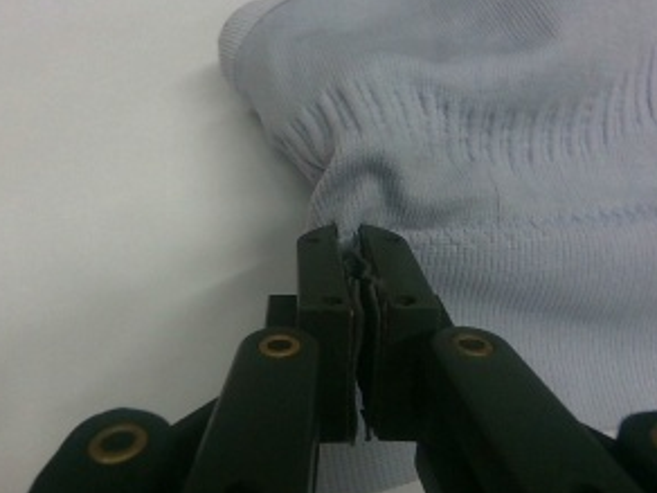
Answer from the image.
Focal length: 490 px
Which is at a greater distance from the camera, the surface at (282, 343) or the surface at (322, 97)?
A) the surface at (322, 97)
B) the surface at (282, 343)
Answer: A) the surface at (322, 97)
Give me the range from the camera to the surface at (500, 372).
A) 4 cm
B) 7 cm
Answer: B) 7 cm
Give me the range from the camera to the surface at (149, 95).
A) 25 cm
B) 59 cm
C) 16 cm
D) 39 cm
Answer: C) 16 cm
The surface at (640, 253) vs the surface at (547, 41): is the first one nearer the camera?
A) No
B) Yes
Answer: B) Yes
